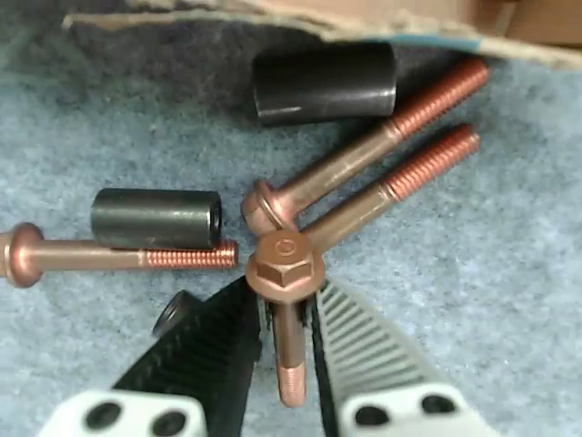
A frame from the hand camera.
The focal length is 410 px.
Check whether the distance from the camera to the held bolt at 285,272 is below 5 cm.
no
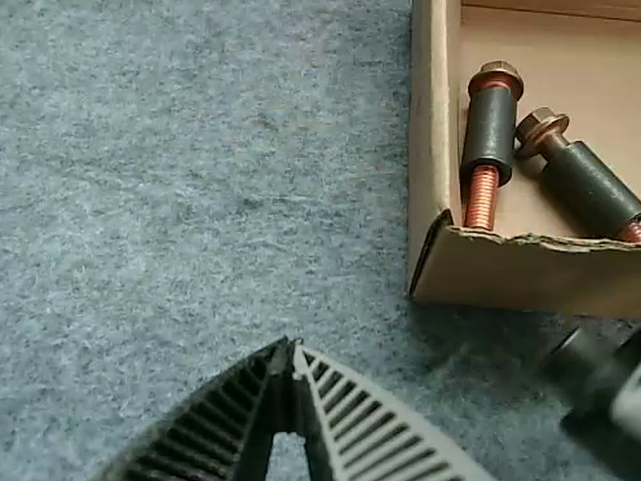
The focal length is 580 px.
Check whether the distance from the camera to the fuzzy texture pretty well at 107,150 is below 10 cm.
no
